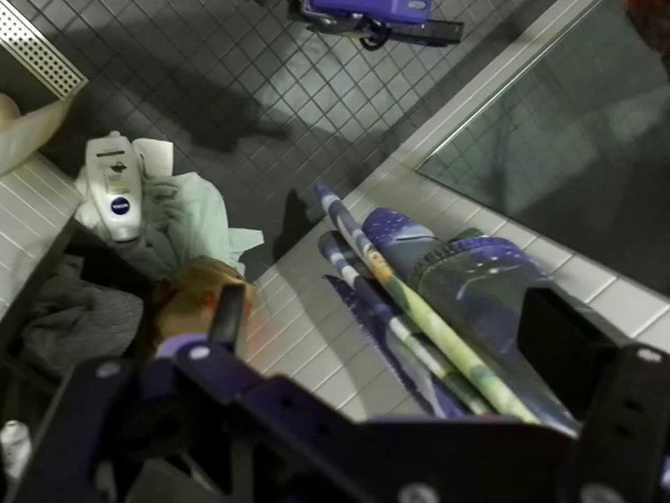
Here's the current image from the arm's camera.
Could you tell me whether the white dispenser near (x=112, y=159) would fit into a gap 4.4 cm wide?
No
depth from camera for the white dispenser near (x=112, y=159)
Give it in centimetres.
About 109.0 cm
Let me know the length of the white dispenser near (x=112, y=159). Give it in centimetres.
About 23.0 cm
